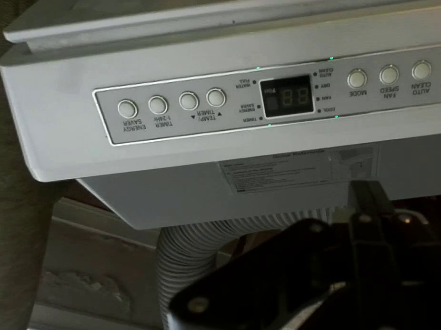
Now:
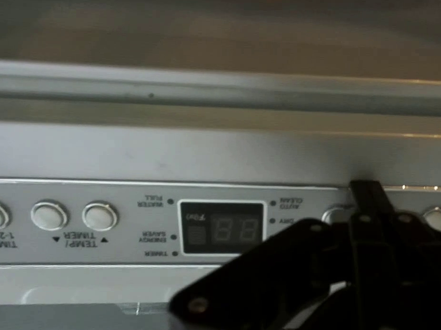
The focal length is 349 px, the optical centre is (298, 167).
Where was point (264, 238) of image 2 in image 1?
[313, 101]
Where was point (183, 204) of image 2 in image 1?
[261, 83]
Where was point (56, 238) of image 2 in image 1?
[193, 116]
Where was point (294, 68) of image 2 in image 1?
out of view
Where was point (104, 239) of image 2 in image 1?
[219, 114]
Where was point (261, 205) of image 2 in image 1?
[308, 76]
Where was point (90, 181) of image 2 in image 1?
[209, 75]
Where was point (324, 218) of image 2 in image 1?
[348, 79]
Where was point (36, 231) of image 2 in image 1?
[182, 113]
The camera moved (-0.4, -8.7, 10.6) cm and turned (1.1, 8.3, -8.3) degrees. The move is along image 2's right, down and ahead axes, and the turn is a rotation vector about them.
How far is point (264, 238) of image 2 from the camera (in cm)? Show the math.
Same point in image 1: (313, 101)
Lens distortion: small
Corrected for the turn = (313, 101) rotated by (-1.1, -8.3, 8.3) degrees = (271, 107)
Parallax in y = 107 - 238 = -131 px
Pixels from centre = 107 - 167 = -60 px
Depth = (focal length × move down - pixels from centre × move ahead) / parallax = (349 × (-8.7) - (-60) × 10.6) / (-131) = (-3036.3 - (-636)) / (-131) = -2400.3 / (-131) = 18.3 cm
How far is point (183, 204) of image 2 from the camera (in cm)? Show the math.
Same point in image 1: (261, 83)
Lens distortion: small
Corrected for the turn = (261, 83) rotated by (-1.1, -8.3, 8.3) degrees = (222, 80)
Parallax in y = 80 - 204 = -124 px
Pixels from centre = 80 - 167 = -87 px
Depth = (focal length × move down - pixels from centre × move ahead) / parallax = (349 × (-8.7) - (-87) × 10.6) / (-124) = (-3036.3 - (-922.2)) / (-124) = -2114.1 / (-124) = 17.0 cm
